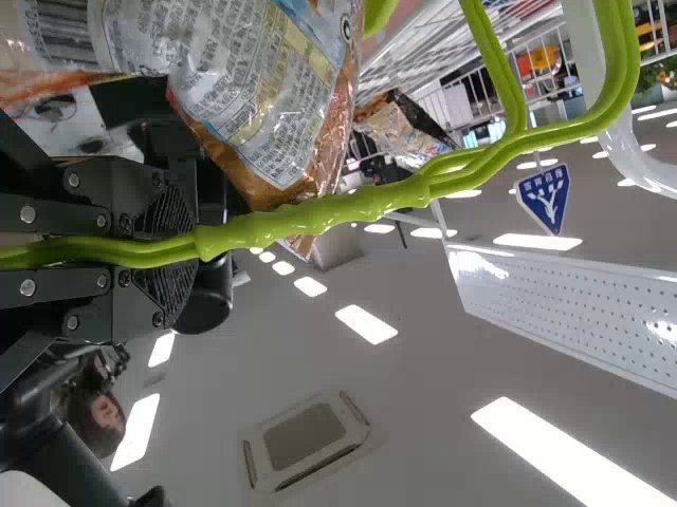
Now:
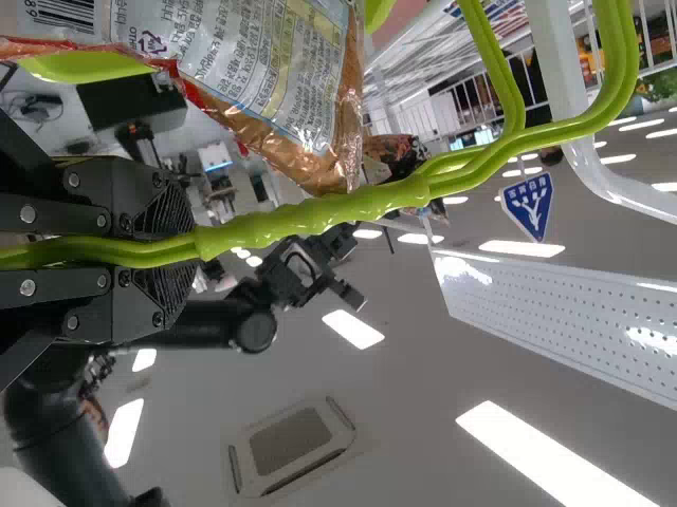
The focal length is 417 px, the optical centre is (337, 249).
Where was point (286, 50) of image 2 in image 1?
moved
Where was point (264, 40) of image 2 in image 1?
moved
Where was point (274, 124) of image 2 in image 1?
moved
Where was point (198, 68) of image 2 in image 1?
moved
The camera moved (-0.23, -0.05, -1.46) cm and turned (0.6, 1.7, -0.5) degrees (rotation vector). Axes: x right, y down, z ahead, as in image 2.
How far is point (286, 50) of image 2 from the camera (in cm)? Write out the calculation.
In image 1: it moved, so can't triangulate
Depth by eye: about 17.9 cm
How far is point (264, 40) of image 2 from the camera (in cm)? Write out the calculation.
In image 1: it moved, so can't triangulate
Depth by eye: about 17.3 cm
